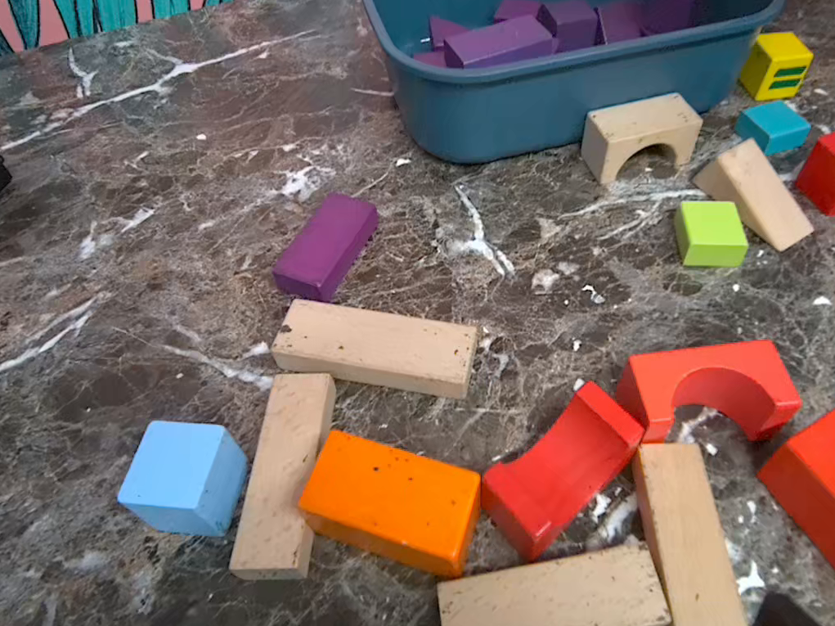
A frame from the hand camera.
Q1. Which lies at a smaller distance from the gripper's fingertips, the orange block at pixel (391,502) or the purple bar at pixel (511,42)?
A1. orange block

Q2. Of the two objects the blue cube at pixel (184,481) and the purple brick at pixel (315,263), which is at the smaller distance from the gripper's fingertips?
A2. blue cube

